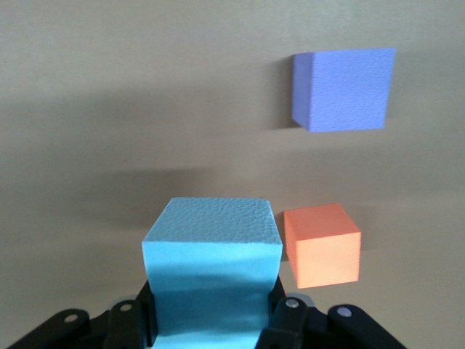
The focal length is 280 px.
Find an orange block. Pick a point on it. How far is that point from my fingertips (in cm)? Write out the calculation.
Where the fingertips would meet: at (215, 278), depth: about 16.4 cm
Orange block: at (322, 243), depth: about 26.8 cm
Forward = object depth - fingertip depth = 26.8 - 16.4 = 10.4 cm
Right of the fingertips: about 9.5 cm
Down from the fingertips: about 0.5 cm
Distance = sqrt(forward^2 + right^2 + down^2) = sqrt(10.4^2 + 9.5^2 + 0.5^2) = 14.1 cm
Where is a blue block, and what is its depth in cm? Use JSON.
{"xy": [211, 267], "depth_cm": 12.3}
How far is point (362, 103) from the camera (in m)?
0.21
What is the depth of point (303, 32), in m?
0.25
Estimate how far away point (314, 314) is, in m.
0.11
